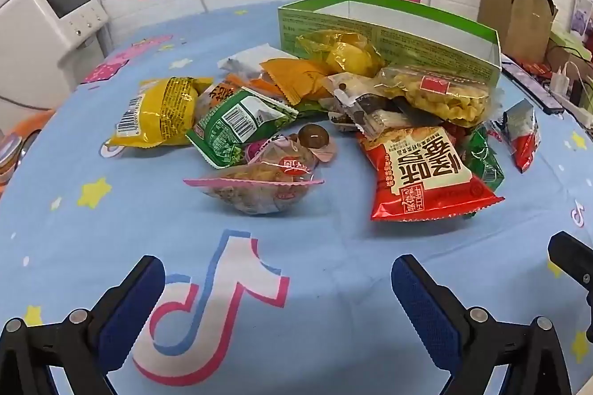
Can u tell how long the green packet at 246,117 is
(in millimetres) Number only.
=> 65
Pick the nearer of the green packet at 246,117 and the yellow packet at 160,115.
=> green packet
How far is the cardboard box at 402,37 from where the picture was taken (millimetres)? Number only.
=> 236
